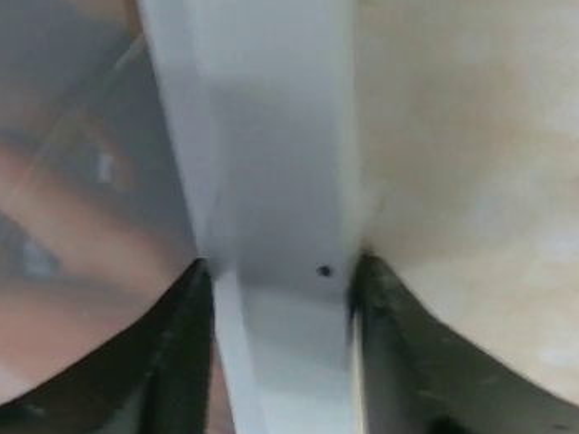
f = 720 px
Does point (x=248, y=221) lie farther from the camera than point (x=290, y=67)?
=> yes
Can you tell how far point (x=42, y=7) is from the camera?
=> 12.2 cm
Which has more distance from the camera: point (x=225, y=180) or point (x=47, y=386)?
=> point (x=225, y=180)
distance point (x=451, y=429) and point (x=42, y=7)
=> 9.6 cm
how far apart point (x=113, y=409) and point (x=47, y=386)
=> 1.4 cm
